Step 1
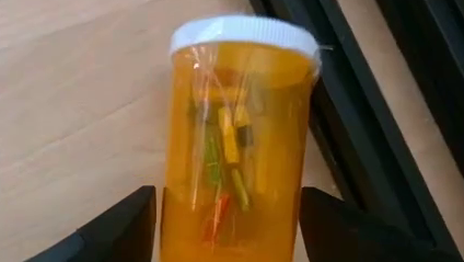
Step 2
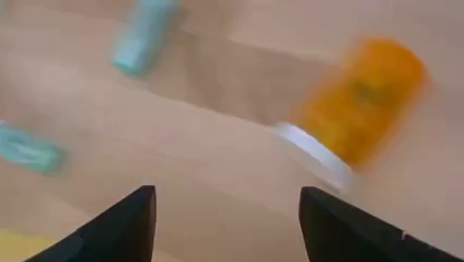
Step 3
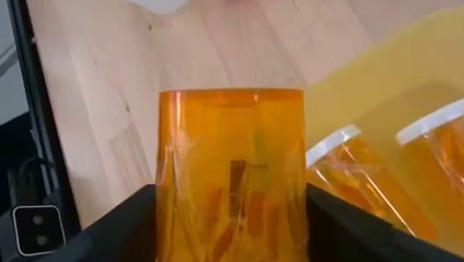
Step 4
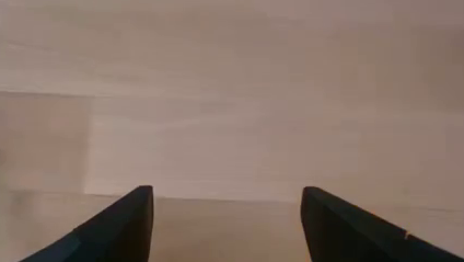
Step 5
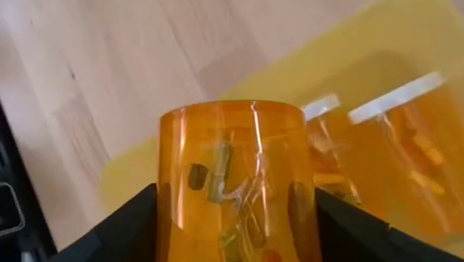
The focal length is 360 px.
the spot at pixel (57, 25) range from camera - 29.0 centimeters
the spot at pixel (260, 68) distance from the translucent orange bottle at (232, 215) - 16.7 centimeters
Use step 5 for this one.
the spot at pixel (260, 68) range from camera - 23.1 centimeters
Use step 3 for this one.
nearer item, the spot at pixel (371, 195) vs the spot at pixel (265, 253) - the spot at pixel (265, 253)
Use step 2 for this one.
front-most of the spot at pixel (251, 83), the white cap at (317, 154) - the white cap at (317, 154)
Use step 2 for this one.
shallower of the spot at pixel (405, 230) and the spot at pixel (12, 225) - the spot at pixel (405, 230)
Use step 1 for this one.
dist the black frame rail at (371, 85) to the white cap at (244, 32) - 6.3 centimeters
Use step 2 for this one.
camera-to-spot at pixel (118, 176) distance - 23.6 centimeters
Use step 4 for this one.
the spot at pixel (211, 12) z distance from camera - 18.6 centimeters
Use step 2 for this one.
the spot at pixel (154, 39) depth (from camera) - 25.3 centimeters
